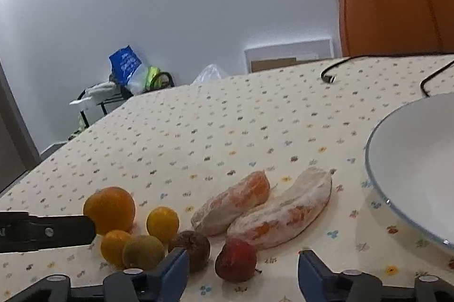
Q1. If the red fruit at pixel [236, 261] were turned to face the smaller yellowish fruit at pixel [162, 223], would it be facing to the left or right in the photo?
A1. left

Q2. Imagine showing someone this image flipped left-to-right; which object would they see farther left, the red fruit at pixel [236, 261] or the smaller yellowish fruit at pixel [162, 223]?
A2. the red fruit

